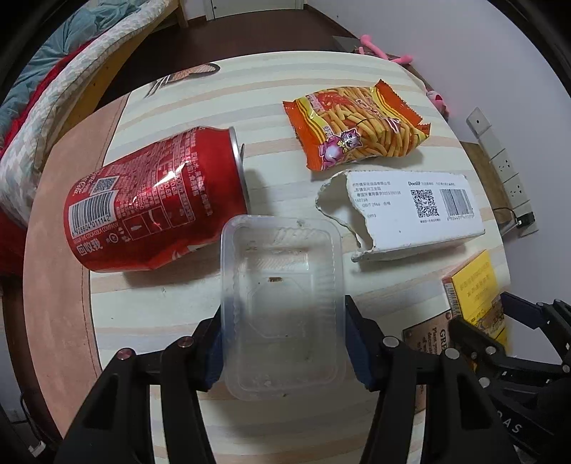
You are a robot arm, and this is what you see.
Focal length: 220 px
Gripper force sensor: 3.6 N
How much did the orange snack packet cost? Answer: Can't tell from the photo
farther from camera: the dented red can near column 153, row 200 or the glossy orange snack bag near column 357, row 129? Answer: The farther one is the glossy orange snack bag.
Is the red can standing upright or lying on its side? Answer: Lying on its side
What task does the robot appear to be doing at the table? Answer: Picking up or sorting litter
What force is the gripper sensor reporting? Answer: The gripper force sensor reports 3.6 N.
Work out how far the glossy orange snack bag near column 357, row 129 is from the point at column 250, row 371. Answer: I get 16.4 centimeters.
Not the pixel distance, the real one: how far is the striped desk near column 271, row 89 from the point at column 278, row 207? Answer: About 13.1 centimeters, straight-line.
